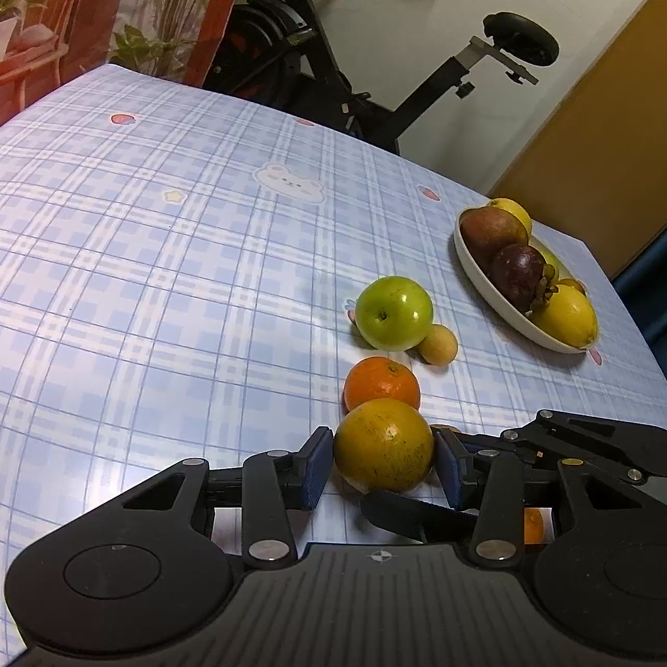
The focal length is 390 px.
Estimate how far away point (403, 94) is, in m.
1.073
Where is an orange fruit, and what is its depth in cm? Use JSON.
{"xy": [376, 377], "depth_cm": 18.2}
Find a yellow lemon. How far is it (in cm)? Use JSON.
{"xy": [568, 316], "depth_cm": 29.8}
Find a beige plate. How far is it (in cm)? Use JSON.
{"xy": [505, 309], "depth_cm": 29.7}
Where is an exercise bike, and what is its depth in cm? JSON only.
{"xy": [267, 39], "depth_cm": 78.9}
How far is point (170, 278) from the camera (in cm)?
19.1
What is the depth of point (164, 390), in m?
0.156
